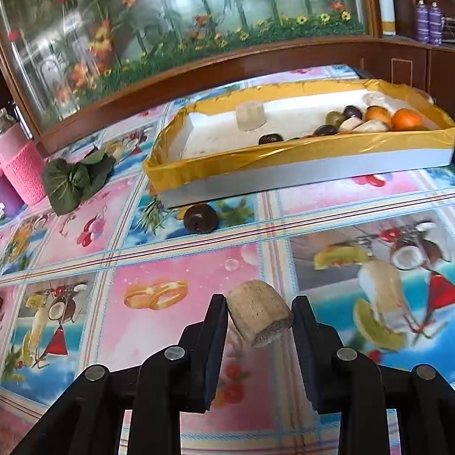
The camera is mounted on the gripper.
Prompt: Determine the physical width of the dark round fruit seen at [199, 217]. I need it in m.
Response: Approx. 0.028 meters.

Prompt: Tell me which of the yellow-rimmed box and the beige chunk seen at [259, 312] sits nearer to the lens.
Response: The beige chunk.

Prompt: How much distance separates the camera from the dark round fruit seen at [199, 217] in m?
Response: Approx. 0.203 meters.

